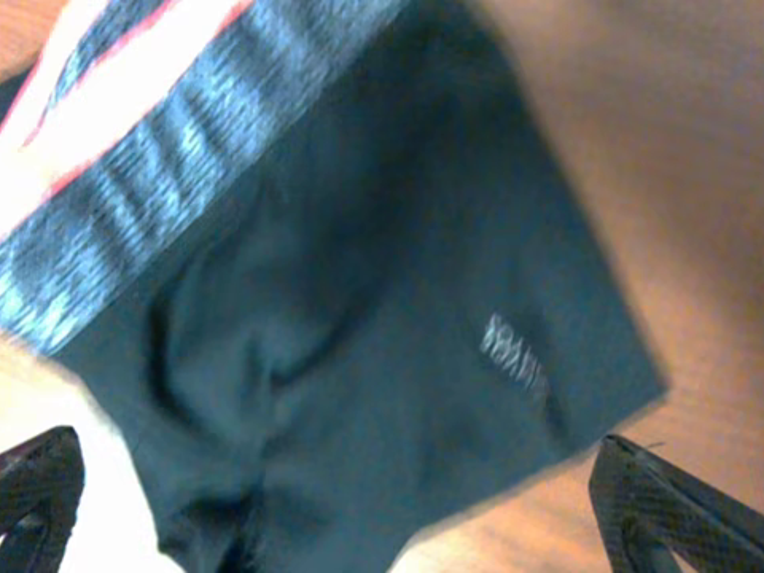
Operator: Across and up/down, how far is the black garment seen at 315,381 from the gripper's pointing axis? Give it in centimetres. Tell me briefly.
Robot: Go 1.0cm left and 5.6cm down.
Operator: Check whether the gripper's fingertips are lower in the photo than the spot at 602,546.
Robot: No.
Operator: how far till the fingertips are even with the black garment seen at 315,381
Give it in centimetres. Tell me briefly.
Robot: Still 10.9cm.
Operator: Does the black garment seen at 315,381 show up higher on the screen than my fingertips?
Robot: Yes.
